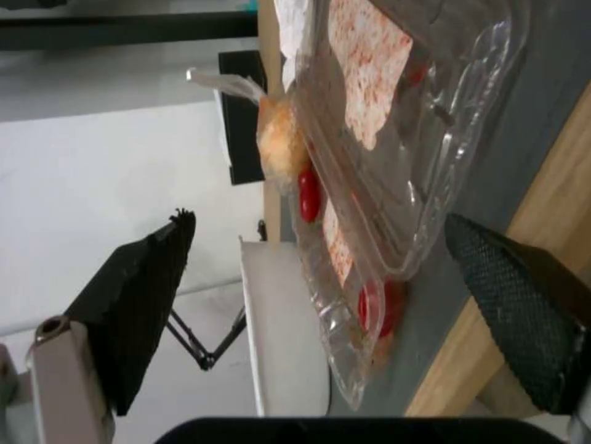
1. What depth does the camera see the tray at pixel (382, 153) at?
0.184 m
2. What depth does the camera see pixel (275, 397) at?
0.336 m
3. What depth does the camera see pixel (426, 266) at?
0.165 m
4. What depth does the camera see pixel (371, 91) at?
0.176 m
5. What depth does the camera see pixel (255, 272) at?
0.373 m
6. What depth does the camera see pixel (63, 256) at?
0.927 m
